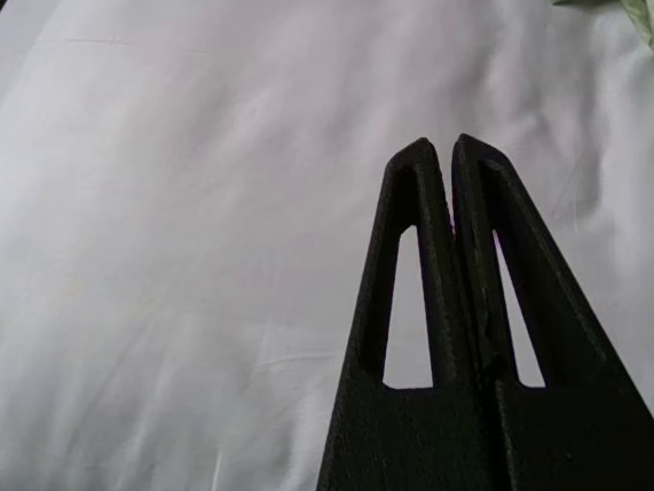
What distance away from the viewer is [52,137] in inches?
13.83

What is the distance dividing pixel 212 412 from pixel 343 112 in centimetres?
16.1

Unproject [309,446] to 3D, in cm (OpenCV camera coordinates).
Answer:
(-0.6, 7.5, 28.4)

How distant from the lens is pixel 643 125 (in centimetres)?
38.3

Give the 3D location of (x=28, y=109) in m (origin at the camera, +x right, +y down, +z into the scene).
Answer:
(-0.143, -0.065, 0.361)

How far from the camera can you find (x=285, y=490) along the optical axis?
277 millimetres

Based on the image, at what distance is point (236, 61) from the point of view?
38.4cm

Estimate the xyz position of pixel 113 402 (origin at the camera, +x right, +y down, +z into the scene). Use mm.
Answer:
(-81, 59, 293)

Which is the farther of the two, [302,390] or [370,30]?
[370,30]

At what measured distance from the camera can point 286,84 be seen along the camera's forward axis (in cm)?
37.8

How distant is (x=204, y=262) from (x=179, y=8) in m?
0.161

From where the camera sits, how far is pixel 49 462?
0.955 feet

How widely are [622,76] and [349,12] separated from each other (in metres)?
0.160

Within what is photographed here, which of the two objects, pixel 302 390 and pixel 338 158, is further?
pixel 338 158

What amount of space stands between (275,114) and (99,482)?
0.182 meters

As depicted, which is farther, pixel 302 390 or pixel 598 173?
pixel 598 173

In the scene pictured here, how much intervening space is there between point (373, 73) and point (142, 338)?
0.596 feet

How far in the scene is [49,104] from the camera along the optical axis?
36.3cm

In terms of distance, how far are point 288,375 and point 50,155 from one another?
5.97 inches

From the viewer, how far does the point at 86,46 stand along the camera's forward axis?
1.258ft

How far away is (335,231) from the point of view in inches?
13.19
